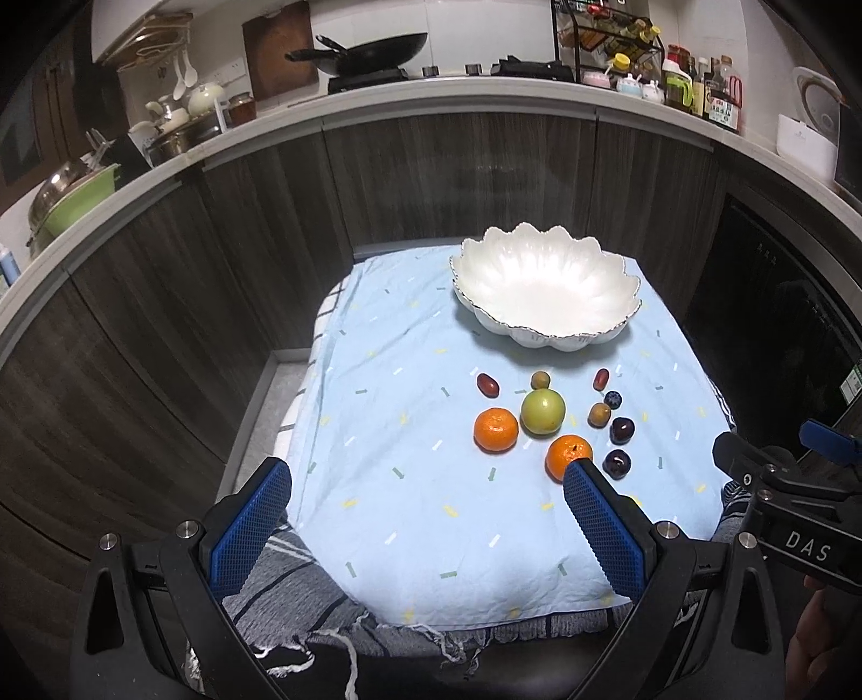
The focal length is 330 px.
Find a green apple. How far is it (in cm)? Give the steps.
Position in the image: (541, 411)
Edges: (534, 435), (550, 389)
Size in pixels = √((550 − 534)² + (435 − 389)²) = 49 px
Real size ≈ 5.1 cm
Distance = focal length × real size / size in pixels = 330 × 5.1 / 49 = 34.3 cm
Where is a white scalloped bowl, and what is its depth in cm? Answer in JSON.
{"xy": [548, 292], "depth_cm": 50.9}
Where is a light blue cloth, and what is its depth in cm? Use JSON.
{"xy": [410, 448], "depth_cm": 35.0}
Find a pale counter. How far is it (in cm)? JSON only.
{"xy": [485, 92], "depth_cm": 47.6}
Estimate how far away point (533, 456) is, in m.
0.328
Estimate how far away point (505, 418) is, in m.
0.328
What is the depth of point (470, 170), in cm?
63.4
